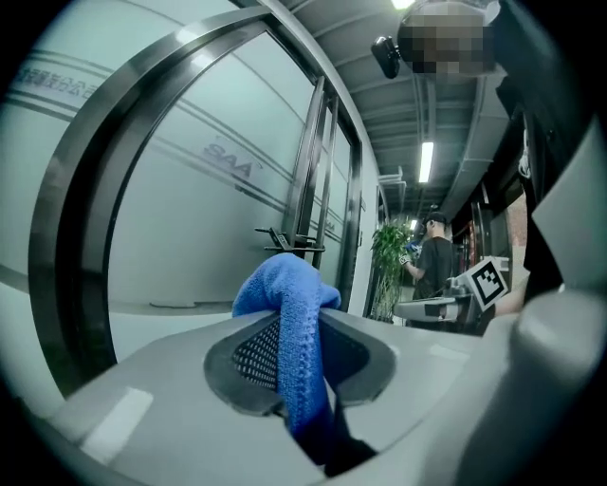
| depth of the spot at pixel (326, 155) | 87.2cm |
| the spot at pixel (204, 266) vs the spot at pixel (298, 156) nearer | the spot at pixel (204, 266) |
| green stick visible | 0 |
